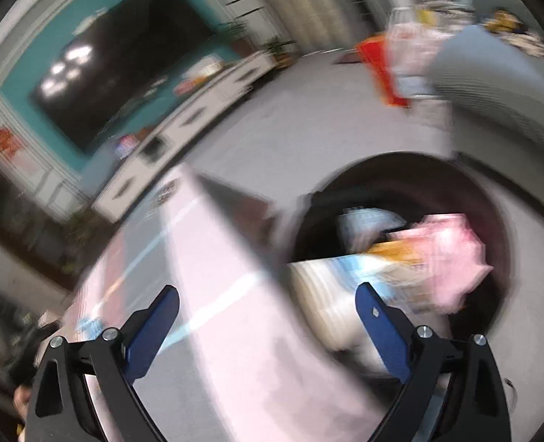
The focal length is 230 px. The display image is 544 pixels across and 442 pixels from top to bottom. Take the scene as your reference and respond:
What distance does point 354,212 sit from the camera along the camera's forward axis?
271 mm

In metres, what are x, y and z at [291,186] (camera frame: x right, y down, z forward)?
(0.080, -0.144, 0.937)

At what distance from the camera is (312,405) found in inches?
5.27

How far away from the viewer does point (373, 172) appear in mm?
246

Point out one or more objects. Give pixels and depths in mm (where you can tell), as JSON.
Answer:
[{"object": "round bin", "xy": [480, 211]}, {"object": "pink wrapper", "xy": [451, 253], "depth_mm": 183}]

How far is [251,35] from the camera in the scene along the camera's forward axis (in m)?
1.78

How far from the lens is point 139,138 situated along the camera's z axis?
62.75 inches

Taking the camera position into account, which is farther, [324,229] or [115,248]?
[115,248]

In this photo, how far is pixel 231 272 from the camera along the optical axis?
0.26 meters

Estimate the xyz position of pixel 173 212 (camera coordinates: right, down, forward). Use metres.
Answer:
(-0.194, -0.016, 0.415)

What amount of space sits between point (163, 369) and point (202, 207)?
26.0 cm

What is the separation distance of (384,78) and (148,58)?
192.4 cm

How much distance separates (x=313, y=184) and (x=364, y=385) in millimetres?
808

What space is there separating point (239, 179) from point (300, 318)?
3.447 feet

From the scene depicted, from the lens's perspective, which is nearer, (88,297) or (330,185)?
(330,185)

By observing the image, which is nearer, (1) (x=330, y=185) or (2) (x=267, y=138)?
(1) (x=330, y=185)

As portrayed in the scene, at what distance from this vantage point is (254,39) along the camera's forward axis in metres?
1.83

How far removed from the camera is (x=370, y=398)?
11.9 centimetres
